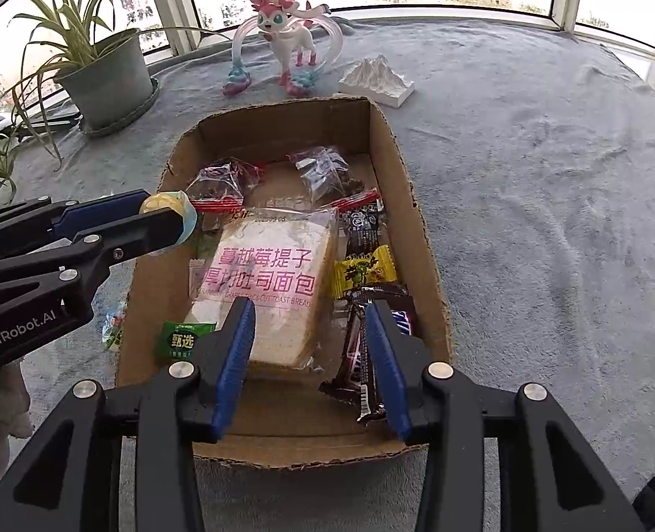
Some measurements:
Input: Between the white mountain ornament near x=378, y=81 and the yellow candy near x=362, y=271, what's closest to the camera? Reply in plain English.
Output: In this photo, of the white mountain ornament near x=378, y=81 and the yellow candy near x=362, y=271, the one closer to the camera is the yellow candy.
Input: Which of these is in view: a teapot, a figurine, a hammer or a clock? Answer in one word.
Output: Figurine
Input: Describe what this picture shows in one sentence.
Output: Black and blue robot grippers are around an open cardboard box of packaged snacks on a gray cloth, with a potted plant, a pink-and-white figurine and a small white mountain model behind it.
Input: Please tell me the depth of the spot near x=107, y=84 as seen from the camera. Round it. Reply in plain English.
Output: Along the camera's viewing axis, the spot near x=107, y=84 is 33 cm out.
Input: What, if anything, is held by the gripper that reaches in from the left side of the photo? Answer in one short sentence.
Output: It is holding a small, round, yellowish item in a clear wrapper.
Input: Estimate depth: the pink-white figurine near x=284, y=30. Round it. Reply in plain English.
Output: The scene depth at the pink-white figurine near x=284, y=30 is 33 cm.
Input: How do the sliced bread packet near x=273, y=282 and the open cardboard box near x=391, y=137 compare, which is closer to the camera? Reply in plain English.
Output: Between the sliced bread packet near x=273, y=282 and the open cardboard box near x=391, y=137, the lens is nearest to the sliced bread packet.
